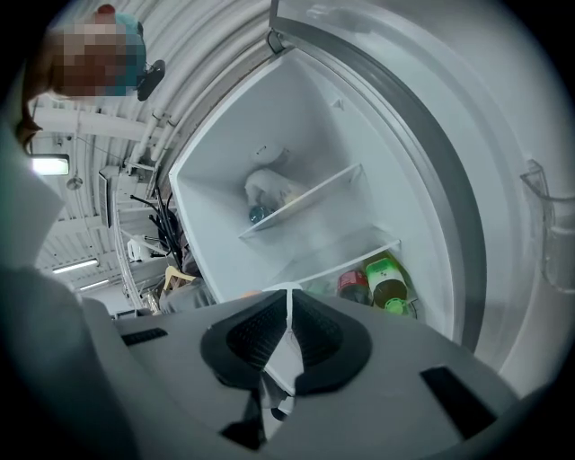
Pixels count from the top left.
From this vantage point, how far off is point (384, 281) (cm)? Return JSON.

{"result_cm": 27.5}

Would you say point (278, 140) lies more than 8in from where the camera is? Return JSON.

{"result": true}

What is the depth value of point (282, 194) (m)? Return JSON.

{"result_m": 0.513}

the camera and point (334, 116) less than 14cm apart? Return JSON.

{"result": false}

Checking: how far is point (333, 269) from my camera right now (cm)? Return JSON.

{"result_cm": 32.8}

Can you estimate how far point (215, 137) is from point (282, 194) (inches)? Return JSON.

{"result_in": 11.8}

